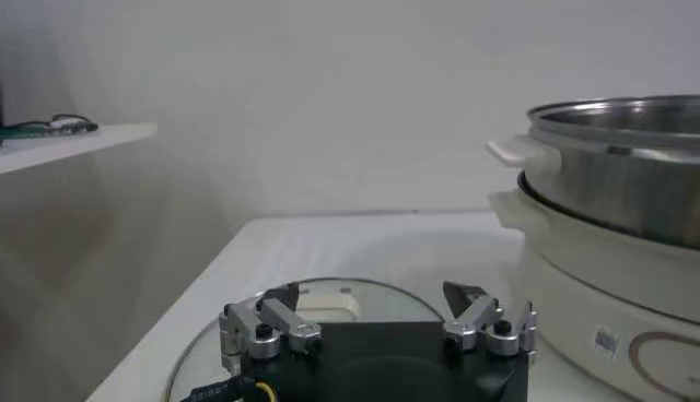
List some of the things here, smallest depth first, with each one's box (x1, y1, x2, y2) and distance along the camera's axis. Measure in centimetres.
1. stainless steel steamer pot: [487, 95, 700, 249]; 24.3 cm
2. white electric cooker: [490, 186, 700, 402]; 27.0 cm
3. white shelf: [0, 123, 156, 174]; 37.8 cm

